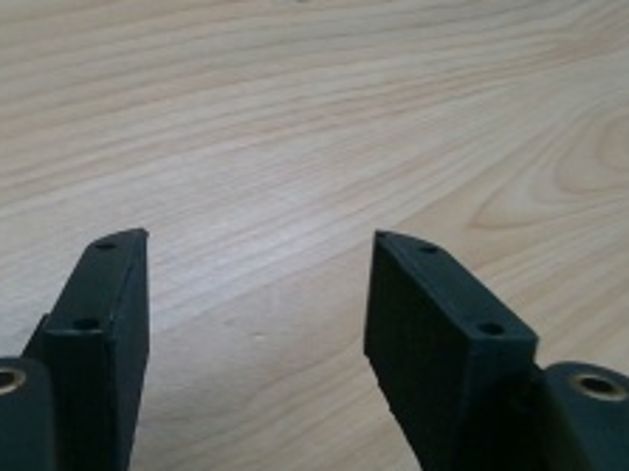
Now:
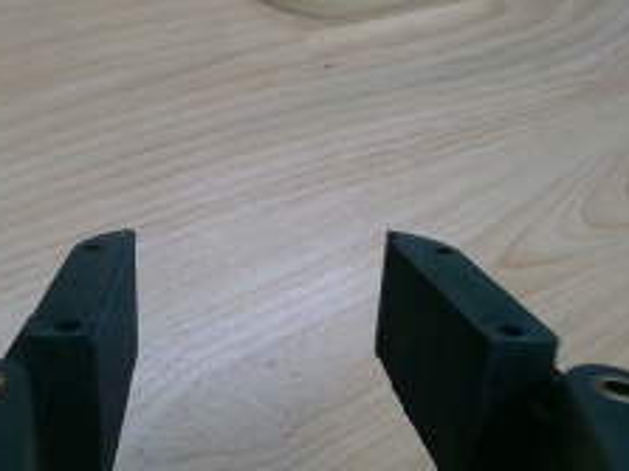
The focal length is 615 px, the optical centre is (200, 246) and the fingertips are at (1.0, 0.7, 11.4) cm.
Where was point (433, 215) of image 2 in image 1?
[406, 169]
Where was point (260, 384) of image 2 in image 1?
[218, 345]
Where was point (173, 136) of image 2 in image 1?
[131, 65]
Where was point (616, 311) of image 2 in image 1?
[582, 279]
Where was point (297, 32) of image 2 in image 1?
out of view
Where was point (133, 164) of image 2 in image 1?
[85, 93]
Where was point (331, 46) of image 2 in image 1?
out of view
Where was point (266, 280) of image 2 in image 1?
[228, 230]
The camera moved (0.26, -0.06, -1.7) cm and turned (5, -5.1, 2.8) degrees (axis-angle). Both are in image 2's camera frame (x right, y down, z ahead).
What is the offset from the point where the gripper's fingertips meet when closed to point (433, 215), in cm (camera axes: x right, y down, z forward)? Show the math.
Same point in image 1: (406, 169)
Lens distortion: small
With the camera's turn undone = (406, 169) rotated by (-5, 5.1, -2.8) degrees = (464, 210)
Disparity in x = 464 − 433 = 31 px
Pixels from centre = 464 − 200 = 264 px
Depth = (focal length × move right − pixels from centre × move ahead) ÷ disparity = (615 × 0.26 − 264 × (-1.7)) ÷ 31 = (159.9 − (-448.8)) ÷ 31 = 608.7 ÷ 31 = 19.6 cm
Right of the camera = (x − centre x) × depth ÷ focal length = (433 − 200) × 19.6 ÷ 615 = 7.4 cm
Down from the camera = (y − centre y) × depth ÷ focal length = (215 − 246) × 19.6 ÷ 615 = -1.0 cm
From the fingertips = (right, down, depth) − fingertips = (7.4, -1.0, 19.6) − (1.0, 0.7, 11.4) = (6.4, -1.7, 8.2) cm
Is that point where the fingertips would close? no
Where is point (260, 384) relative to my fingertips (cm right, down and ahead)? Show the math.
Same point in image 1: (218, 345)
Lens distortion: small
With the camera's turn undone = (218, 345) rotated by (-5, 5.1, -2.8) degrees = (280, 400)
Disparity in x = 280 − 260 = 20 px
Pixels from centre = 280 − 200 = 80 px
Depth = (focal length × move right − pixels from centre × move ahead) ÷ disparity = (615 × 0.26 − 80 × (-1.7)) ÷ 20 = (159.9 − (-136)) ÷ 20 = 295.9 ÷ 20 = 14.8 cm
Right of the camera = (x − centre x) × depth ÷ focal length = (260 − 200) × 14.8 ÷ 615 = 1.4 cm
Down from the camera = (y − centre y) × depth ÷ focal length = (384 − 246) × 14.8 ÷ 615 = 3.3 cm
From the fingertips = (right, down, depth) − fingertips = (1.4, 3.3, 14.8) − (1.0, 0.7, 11.4) = (0.4, 2.6, 3.4) cm
Is that point where the fingertips would close? no
